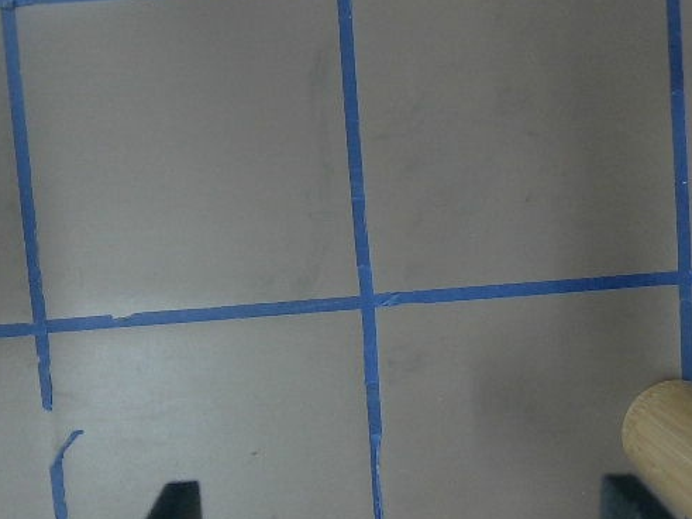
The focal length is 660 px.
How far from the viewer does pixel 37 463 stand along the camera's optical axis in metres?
0.503

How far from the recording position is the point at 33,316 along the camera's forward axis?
49.3 cm

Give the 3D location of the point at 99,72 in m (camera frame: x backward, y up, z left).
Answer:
(-0.476, 0.136, 0.179)

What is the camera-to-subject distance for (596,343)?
1.619 ft

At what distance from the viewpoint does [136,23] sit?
0.473m

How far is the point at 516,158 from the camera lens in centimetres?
48.2

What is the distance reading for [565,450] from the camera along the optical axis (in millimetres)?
500

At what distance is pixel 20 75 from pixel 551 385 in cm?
45.5

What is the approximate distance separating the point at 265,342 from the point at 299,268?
61 mm

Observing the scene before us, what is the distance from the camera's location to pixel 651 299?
490 millimetres

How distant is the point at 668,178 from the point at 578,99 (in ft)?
0.293

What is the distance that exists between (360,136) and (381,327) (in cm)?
14.3

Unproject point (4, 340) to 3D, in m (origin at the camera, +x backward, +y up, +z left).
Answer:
(-0.494, -0.061, 0.257)

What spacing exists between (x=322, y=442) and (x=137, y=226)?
0.214m

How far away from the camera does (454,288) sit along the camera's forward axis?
49.0 cm

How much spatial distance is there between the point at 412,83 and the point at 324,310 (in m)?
0.179

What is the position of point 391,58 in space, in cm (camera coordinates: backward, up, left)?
(-47.5, 14.6, -3.3)

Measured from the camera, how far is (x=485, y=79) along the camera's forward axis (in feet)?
1.563
